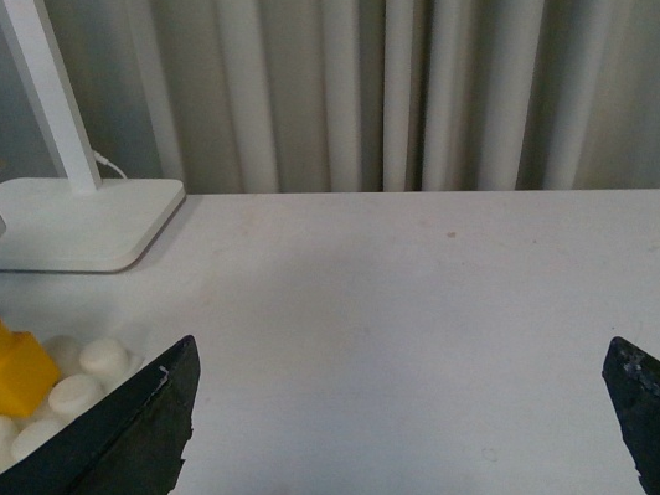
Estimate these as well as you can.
Query: Which direction and how far sideways to align the fingertips with the yellow block seen at (8, 371)? [cm] Roughly is fine. Return JSON. Count right as positive.
Result: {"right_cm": -19}
Query: The yellow block seen at (8, 371) relative to the end effector axis, up/down, as seen from the wrist camera? [cm] Roughly is fine. Return JSON. Use signs: + is down.
Result: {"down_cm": 12}
Query: Looking down the gripper's axis, how far ahead of the tips is the yellow block seen at (8, 371)? [cm] Roughly is fine. Return JSON.
Result: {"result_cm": 11}
